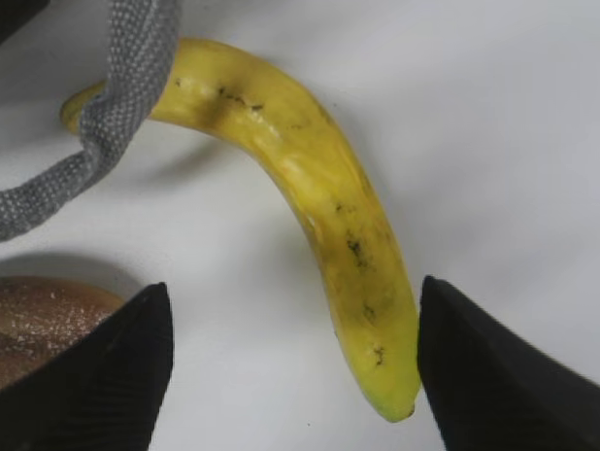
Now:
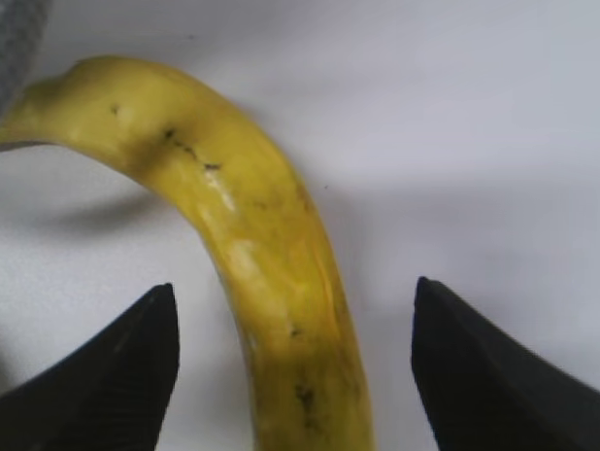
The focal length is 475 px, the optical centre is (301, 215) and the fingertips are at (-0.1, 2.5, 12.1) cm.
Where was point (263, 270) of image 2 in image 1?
[308, 171]
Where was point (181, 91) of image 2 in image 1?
[221, 57]
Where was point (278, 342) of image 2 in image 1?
[328, 217]
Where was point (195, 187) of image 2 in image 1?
[248, 125]
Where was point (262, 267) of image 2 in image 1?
[307, 170]
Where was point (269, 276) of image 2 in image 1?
[313, 174]
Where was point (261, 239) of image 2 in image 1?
[302, 151]
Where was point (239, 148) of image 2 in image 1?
[272, 89]
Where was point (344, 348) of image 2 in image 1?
[374, 212]
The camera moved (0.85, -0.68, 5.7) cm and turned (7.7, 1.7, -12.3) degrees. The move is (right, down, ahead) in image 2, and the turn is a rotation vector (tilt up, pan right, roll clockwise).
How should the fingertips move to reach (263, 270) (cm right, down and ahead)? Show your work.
Match in image 1: (308, 171)
Lens distortion: small
Without the rotation = (308, 171) rotated by (-7.7, -1.7, 12.3) degrees = (296, 235)
Disparity in y = 235 - 270 = -35 px
Pixels from centre = 235 - 215 = 20 px
Depth = (focal length * move down - pixels from centre * move ahead) / disparity = (475 * (-0.68) - 20 * 5.7) / (-35) = (-323 - 114) / (-35) = -437 / (-35) = 12.5 cm
Right of the camera = (x - centre x) * depth / focal length = (263 - 301) * 12.5 / 475 = -1.0 cm
Down from the camera = (y - centre y) * depth / focal length = (270 - 215) * 12.5 / 475 = 1.4 cm
From the fingertips = (right, down, depth) - fingertips = (-1.0, 1.4, 12.5) - (-0.1, 2.5, 12.1) = (-0.9, -1.1, 0.4) cm
Would closing now pinch that exact spot? maybe
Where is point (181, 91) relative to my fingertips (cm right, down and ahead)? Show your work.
Match in image 1: (221, 57)
Lens distortion: small
Without the rotation = (221, 57) rotated by (-7.7, -1.7, 12.3) degrees = (237, 110)
Disparity in x = 237 - 181 = 56 px
Pixels from centre = 237 - 301 = -64 px
Depth = (focal length * move right - pixels from centre * move ahead) / disparity = (475 * 0.85 - (-64) * 5.7) / 56 = (403.75 - (-364.8)) / 56 = 768.55 / 56 = 13.7 cm
Right of the camera = (x - centre x) * depth / focal length = (181 - 301) * 13.7 / 475 = -3.5 cm
Down from the camera = (y - centre y) * depth / focal length = (91 - 215) * 13.7 / 475 = -3.6 cm
From the fingertips = (right, down, depth) - fingertips = (-3.5, -3.6, 13.7) - (-0.1, 2.5, 12.1) = (-3.4, -6.1, 1.6) cm
Would closing now pinch that exact spot? no
